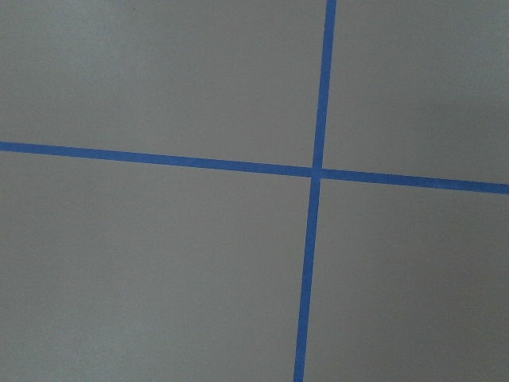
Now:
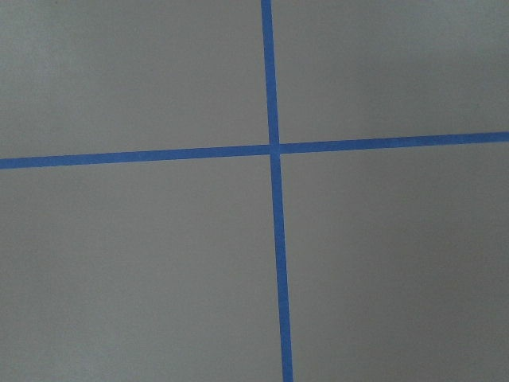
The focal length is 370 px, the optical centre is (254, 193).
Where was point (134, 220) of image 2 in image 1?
[176, 220]
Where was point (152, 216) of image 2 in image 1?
[193, 219]
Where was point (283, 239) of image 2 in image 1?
[312, 260]
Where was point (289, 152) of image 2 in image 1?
[330, 177]
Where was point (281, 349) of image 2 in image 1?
[295, 363]
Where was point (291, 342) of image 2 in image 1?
[305, 358]
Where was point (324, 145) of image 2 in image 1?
[366, 175]
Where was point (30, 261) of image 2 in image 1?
[79, 243]
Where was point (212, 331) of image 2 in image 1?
[233, 335]
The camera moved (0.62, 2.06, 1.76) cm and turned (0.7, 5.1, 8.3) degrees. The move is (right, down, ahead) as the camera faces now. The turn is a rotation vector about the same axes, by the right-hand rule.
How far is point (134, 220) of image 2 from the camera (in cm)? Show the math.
Same point in image 1: (176, 220)
Lens distortion: small
With the camera's turn undone = (176, 220) rotated by (-0.7, -5.1, -8.3) degrees = (146, 239)
Disparity in y = 239 - 220 = 19 px
Pixels from centre = 239 - 193 = 46 px
Depth = (focal length * move down - pixels from centre * move ahead) / disparity = (370 * 2.06 - 46 * 1.76) / 19 = (762.2 - 80.96) / 19 = 681.24 / 19 = 35.9 cm
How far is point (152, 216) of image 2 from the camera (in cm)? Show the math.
Same point in image 1: (193, 219)
Lens distortion: small
With the camera's turn undone = (193, 219) rotated by (-0.7, -5.1, -8.3) degrees = (163, 235)
Disparity in y = 235 - 216 = 19 px
Pixels from centre = 235 - 193 = 42 px
Depth = (focal length * move down - pixels from centre * move ahead) / disparity = (370 * 2.06 - 42 * 1.76) / 19 = (762.2 - 73.92) / 19 = 688.28 / 19 = 36.2 cm
